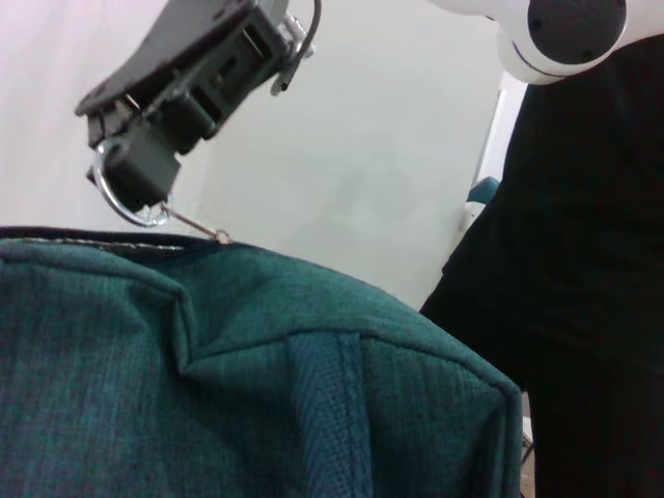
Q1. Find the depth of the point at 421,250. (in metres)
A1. 1.528 metres.

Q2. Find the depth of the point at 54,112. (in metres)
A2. 0.764 metres.

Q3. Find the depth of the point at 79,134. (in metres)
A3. 0.837 metres.

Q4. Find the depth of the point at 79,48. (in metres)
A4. 0.771 metres.

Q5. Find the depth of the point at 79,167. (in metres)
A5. 0.866 metres.

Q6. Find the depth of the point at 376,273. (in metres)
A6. 1.527 metres.

